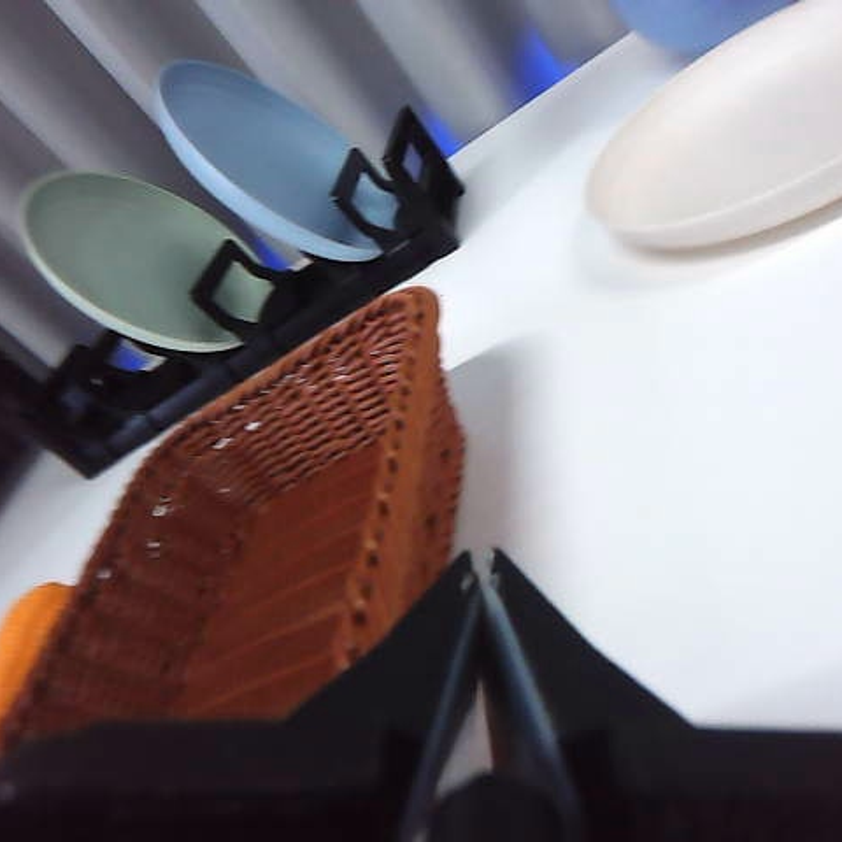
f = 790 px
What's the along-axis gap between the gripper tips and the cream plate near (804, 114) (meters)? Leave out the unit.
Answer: 0.319
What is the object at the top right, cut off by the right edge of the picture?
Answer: It is a cream-coloured plate.
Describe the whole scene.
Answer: A brown woven basket sits on a white surface in front of a black rack holding a green plate and a blue plate. A cream plate lies to the right, with part of a blue object behind it, and part of an orange object shows at the left edge. Dark gripper fingers reach in from the bottom, and grey folds like a curtain hang in the background.
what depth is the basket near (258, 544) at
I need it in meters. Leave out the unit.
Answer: 0.403
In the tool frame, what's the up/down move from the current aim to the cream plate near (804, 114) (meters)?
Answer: up by 0.070
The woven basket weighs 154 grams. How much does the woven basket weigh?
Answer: The woven basket weighs 154 grams.
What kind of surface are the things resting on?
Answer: A smooth white surface
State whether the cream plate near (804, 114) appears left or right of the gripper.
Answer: right
